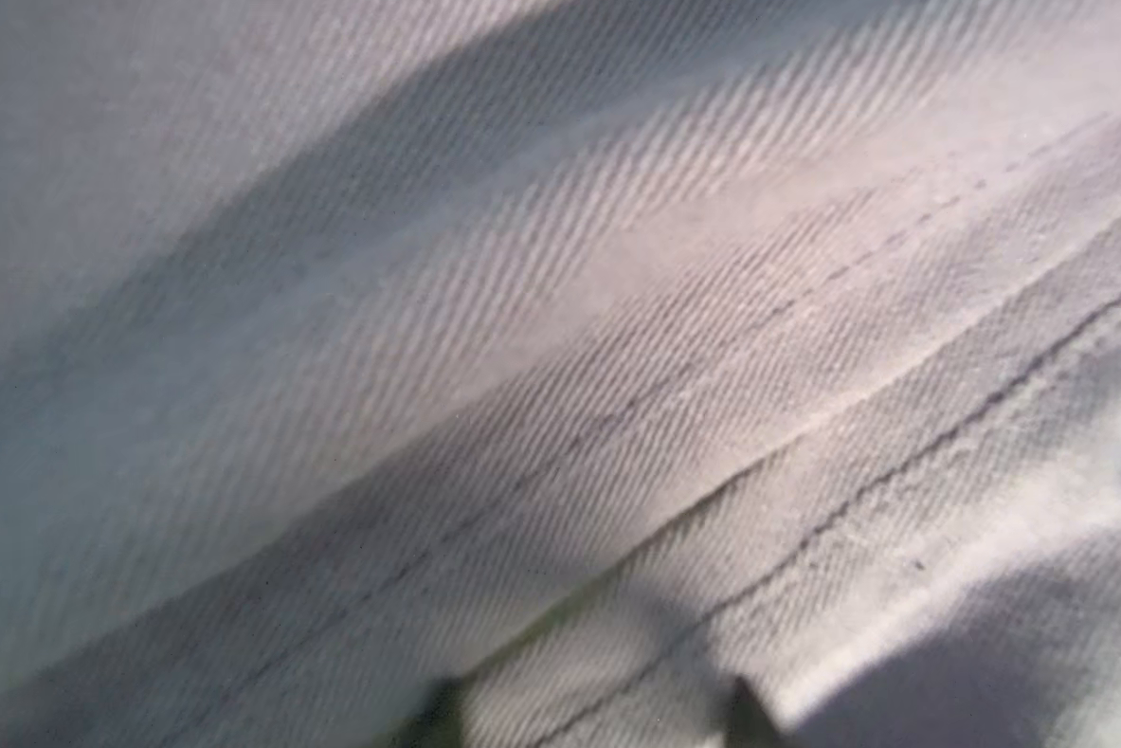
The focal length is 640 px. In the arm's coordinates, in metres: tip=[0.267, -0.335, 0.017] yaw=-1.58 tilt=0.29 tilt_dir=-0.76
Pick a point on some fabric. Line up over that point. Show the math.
Fabric: pixel (813, 271)
Going straight down, the gripper lands at: (587, 695)
Offset right in the image: about 0.031 m
Offset up in the image: about 0.058 m
Image right, in the arm's axes = (cos(yaw), sin(yaw)) = (cos(-1.58), sin(-1.58)) = (-0.009, -1.000)
Image up, in the arm's axes = (-sin(yaw), cos(yaw)) = (1.000, -0.009)
Move = offset right * image right + offset up * image up = 0.031 * (-0.009, -1.000) + 0.058 * (1.000, -0.009) = (0.058, -0.032) m
New position = tip + move = (0.267, -0.335) + (0.058, -0.032) = (0.325, -0.367) m
Length of the move = sqrt(0.058^2 + (-0.032)^2) = 0.066 m
Already lined up (within 0.02 m)? 0.066 >= 0.02, so no
